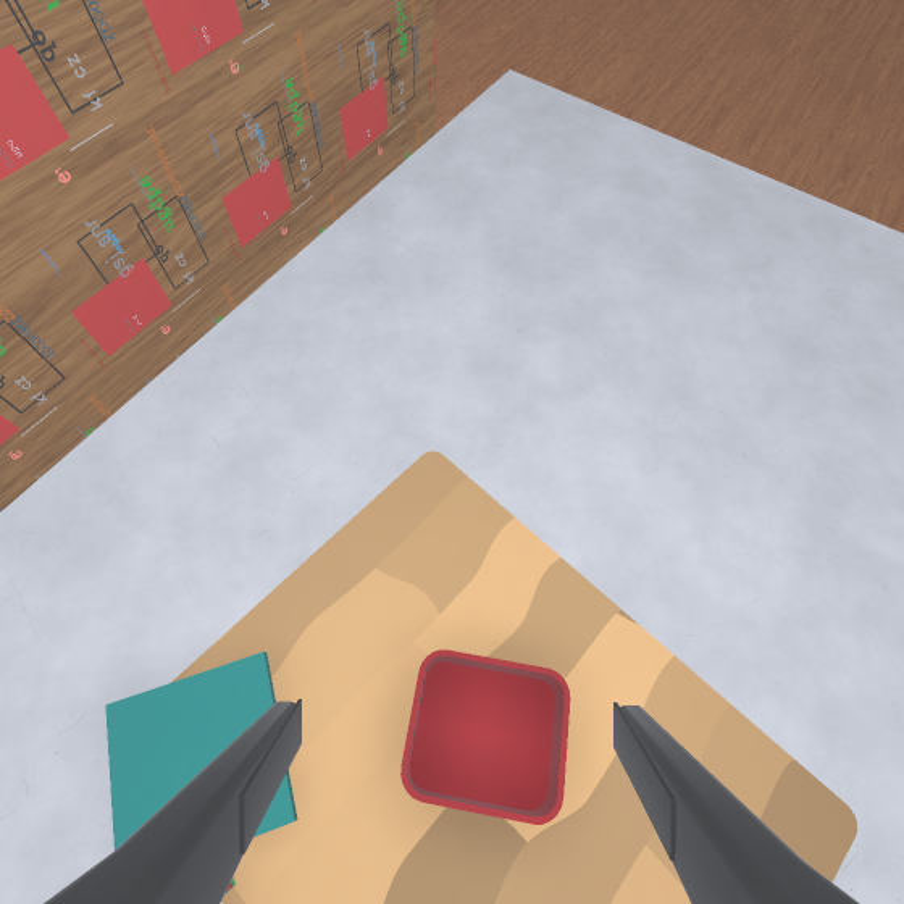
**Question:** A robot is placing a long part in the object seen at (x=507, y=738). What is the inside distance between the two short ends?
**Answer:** roughly 0.09 metres

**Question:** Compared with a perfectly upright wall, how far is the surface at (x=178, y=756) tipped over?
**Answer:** roughly 90°

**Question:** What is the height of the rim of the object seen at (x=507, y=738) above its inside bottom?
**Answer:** roughly 0.03 metres

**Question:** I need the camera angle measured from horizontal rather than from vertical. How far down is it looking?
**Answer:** roughly 63°

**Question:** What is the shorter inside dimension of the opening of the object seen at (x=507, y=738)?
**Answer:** roughly 0.08 metres

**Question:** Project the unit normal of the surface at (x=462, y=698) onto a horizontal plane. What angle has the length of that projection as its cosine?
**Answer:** roughly 90°

